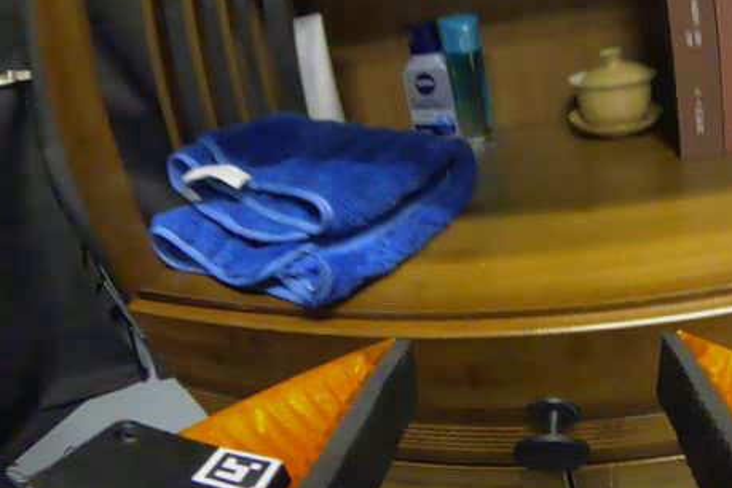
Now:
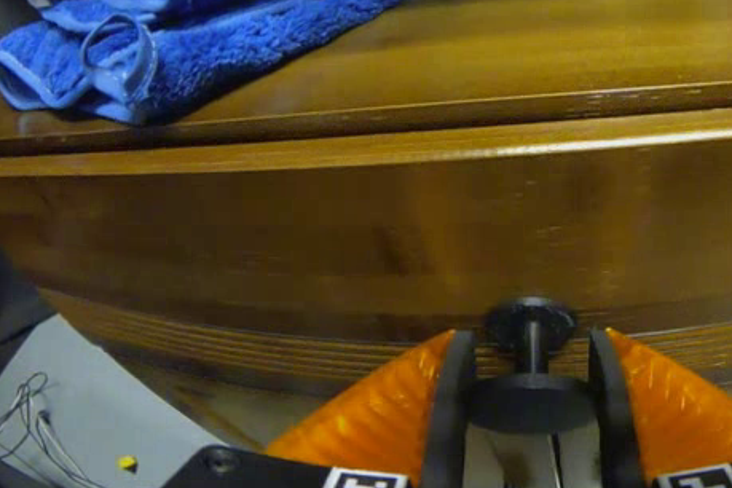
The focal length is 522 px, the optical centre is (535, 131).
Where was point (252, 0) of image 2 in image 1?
[371, 226]
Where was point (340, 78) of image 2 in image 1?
[437, 285]
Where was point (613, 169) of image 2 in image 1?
[594, 347]
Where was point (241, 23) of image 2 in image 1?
[368, 244]
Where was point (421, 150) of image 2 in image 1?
[494, 338]
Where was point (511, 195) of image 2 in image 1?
[542, 359]
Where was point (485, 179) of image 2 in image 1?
[528, 352]
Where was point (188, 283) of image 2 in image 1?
hidden
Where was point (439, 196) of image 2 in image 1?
[504, 360]
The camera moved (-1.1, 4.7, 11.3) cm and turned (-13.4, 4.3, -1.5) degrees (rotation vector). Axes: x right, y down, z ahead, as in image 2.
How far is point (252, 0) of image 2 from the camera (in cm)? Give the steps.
Same point in image 1: (371, 226)
Lens distortion: too large to triangulate
Estimated depth ~ 16.6 cm
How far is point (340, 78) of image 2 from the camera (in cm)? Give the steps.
Same point in image 1: (437, 285)
Lens distortion: too large to triangulate
Estimated depth ~ 15.2 cm
